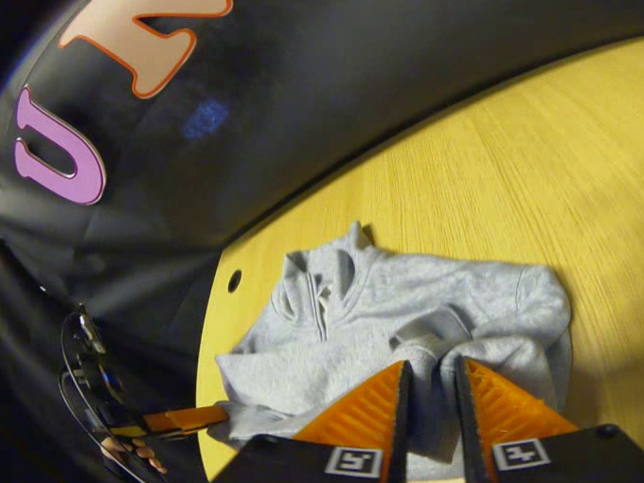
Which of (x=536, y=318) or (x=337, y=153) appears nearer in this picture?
(x=536, y=318)

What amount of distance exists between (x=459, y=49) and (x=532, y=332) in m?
0.365

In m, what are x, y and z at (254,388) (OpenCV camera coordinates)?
(-0.087, 0.177, 0.293)

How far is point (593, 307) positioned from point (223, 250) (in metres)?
0.691

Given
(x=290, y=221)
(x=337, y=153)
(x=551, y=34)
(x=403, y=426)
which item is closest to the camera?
(x=403, y=426)

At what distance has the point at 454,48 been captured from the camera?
10.80 inches

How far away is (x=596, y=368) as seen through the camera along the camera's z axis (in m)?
0.124

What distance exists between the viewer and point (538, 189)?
0.228m

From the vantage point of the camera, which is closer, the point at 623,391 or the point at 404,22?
the point at 623,391

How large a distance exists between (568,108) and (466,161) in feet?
0.512

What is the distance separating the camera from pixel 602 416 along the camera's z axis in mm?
101

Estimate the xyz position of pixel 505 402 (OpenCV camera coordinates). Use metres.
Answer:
(0.061, 0.070, 0.082)

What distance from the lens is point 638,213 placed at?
0.140 meters

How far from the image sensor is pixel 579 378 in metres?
0.130

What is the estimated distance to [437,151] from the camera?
1.201 ft

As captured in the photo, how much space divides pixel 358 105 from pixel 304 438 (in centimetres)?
40.6

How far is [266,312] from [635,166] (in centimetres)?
46.6

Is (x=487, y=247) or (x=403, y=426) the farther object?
(x=487, y=247)

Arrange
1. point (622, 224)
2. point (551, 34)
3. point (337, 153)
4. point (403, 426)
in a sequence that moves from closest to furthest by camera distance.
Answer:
point (403, 426) → point (622, 224) → point (551, 34) → point (337, 153)

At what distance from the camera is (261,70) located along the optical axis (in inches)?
12.63

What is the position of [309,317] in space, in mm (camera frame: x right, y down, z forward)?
(-18, 99, 345)

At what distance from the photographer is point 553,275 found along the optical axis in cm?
16.4

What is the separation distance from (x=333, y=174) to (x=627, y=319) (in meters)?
0.488
